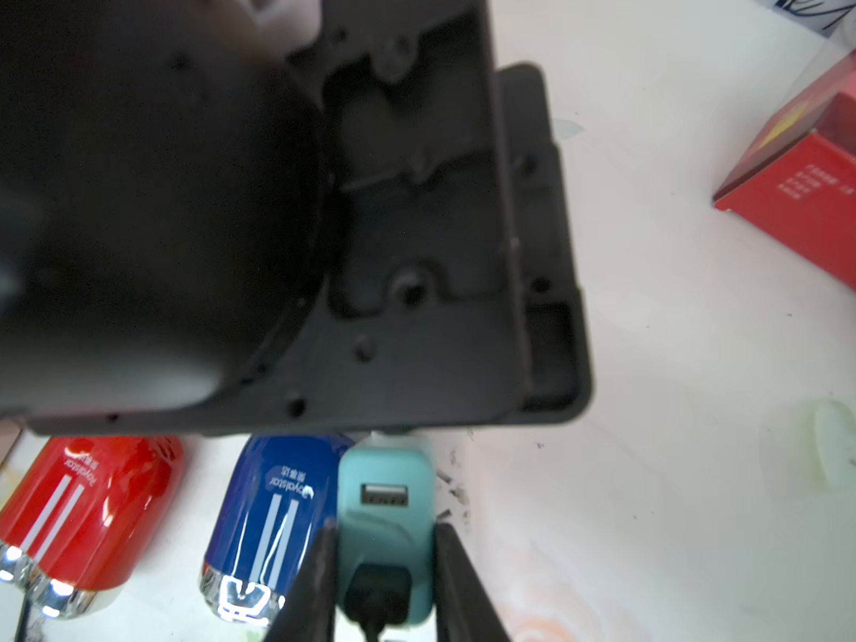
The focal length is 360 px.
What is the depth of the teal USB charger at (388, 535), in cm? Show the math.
Physical size ≈ 2.2 cm
Edges: (339, 534), (433, 536)
Size in pixels = √((433 - 339)² + (536 - 534)²) = 94 px
Distance from the camera = focal length × physical size / size in pixels = 360 × 2.2 / 94 = 8.4 cm
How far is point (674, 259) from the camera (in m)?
0.17
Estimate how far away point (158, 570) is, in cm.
16.2
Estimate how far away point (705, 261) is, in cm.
17.1
